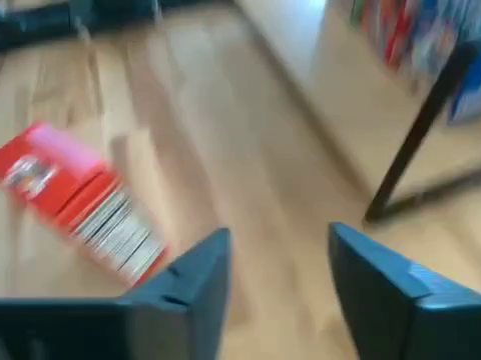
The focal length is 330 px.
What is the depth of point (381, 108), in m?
0.294
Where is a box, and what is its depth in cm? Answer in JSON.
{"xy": [51, 174], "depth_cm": 17.6}
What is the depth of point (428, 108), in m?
0.163
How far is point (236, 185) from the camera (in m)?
0.310
